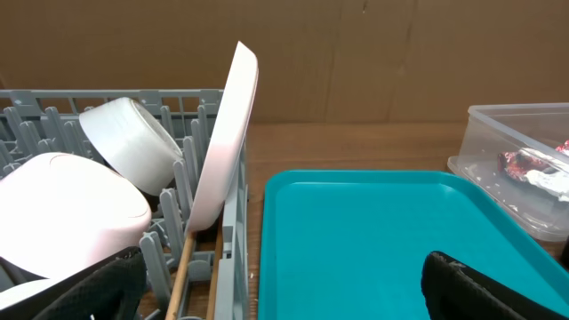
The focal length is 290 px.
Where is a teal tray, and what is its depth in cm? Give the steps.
Pixel: (373, 240)
Endpoints: (261, 244), (538, 244)
Apparent span = 538 - 261 = 277 px
Actual span ≈ 30.6 cm
Depth = focal length × actual span / apparent span = 290 × 30.6 / 277 = 32.0 cm
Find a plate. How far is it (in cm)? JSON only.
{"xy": [226, 133], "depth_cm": 19.2}
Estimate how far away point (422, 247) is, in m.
0.326
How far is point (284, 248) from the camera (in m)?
0.318
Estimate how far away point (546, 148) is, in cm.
32.7
